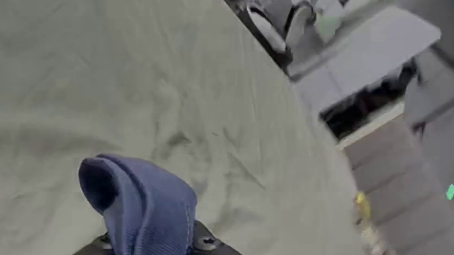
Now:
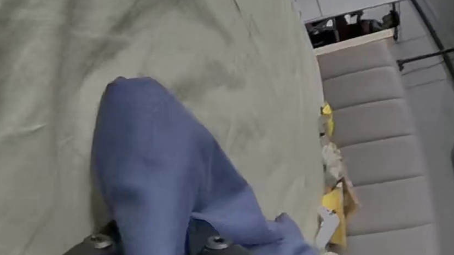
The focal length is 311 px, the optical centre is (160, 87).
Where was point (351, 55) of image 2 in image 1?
[375, 138]
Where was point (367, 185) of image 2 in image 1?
[409, 250]
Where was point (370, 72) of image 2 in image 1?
[394, 151]
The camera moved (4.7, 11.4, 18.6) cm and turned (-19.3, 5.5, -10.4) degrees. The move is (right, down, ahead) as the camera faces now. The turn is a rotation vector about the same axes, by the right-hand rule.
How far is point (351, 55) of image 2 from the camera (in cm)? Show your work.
In image 1: (375, 138)
Lens distortion: too large to triangulate
Depth ≈ 114.3 cm
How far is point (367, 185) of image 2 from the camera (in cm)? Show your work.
In image 1: (409, 250)
Lens distortion: too large to triangulate
Depth ≈ 81.5 cm
